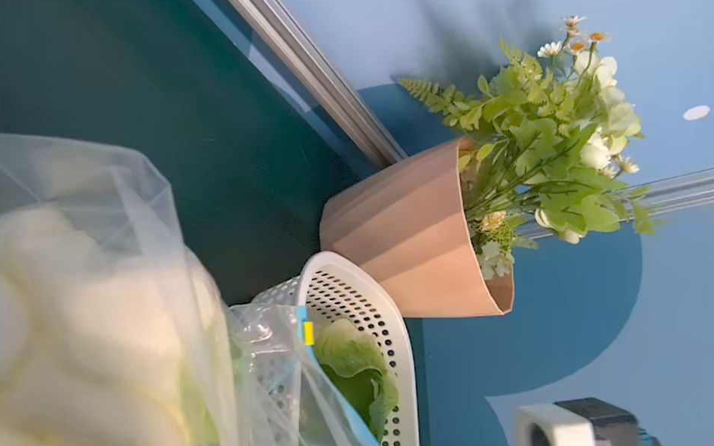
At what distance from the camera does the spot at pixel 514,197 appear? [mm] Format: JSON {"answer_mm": 595}
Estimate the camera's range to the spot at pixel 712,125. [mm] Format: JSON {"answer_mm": 747}
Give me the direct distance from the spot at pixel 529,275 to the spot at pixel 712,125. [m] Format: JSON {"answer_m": 0.285}
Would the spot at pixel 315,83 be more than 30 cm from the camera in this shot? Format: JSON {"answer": true}
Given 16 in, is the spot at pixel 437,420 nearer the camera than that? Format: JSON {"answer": false}
